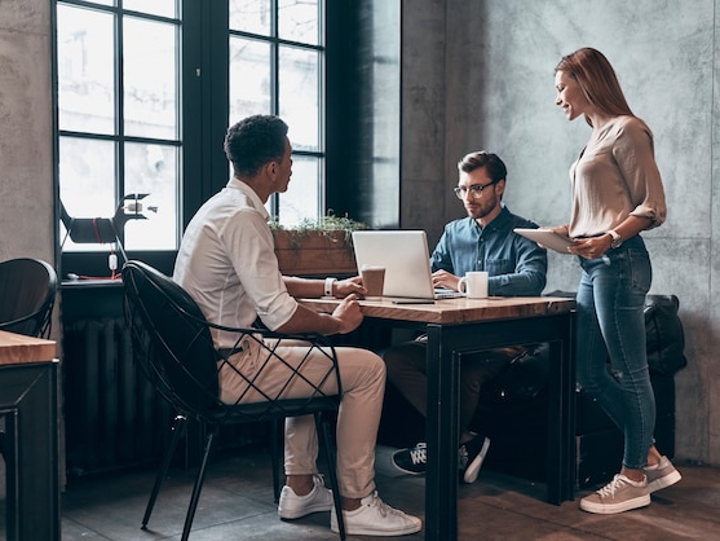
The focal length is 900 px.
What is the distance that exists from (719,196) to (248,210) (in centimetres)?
210

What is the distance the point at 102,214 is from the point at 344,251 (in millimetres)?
1113

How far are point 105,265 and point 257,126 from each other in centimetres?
131

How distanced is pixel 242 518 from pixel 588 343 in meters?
1.39

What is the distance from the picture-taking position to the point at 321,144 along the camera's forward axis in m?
4.69

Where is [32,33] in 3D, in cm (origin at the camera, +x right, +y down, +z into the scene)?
(-120, -87, 330)

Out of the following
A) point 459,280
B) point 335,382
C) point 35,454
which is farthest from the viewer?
point 459,280

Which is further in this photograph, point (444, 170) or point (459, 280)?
point (444, 170)

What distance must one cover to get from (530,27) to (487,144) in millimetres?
603

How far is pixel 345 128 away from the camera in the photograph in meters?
4.80

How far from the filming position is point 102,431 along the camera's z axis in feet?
11.8

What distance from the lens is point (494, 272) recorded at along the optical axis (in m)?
3.60

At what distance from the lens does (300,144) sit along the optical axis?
181 inches

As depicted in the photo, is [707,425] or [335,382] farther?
[707,425]

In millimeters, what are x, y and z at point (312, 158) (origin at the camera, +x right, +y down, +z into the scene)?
(-246, -575, 4644)

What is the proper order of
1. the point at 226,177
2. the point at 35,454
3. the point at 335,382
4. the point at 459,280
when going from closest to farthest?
1. the point at 35,454
2. the point at 335,382
3. the point at 459,280
4. the point at 226,177

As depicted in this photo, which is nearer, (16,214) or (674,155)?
(16,214)

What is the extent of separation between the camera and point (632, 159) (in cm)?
310

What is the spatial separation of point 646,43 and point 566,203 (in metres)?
0.79

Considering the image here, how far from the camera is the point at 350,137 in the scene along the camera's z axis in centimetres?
478

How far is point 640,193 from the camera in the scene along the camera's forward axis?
10.2 ft

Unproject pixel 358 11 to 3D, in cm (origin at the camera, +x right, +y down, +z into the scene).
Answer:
(-1, -135, 471)

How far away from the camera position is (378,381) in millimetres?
2869
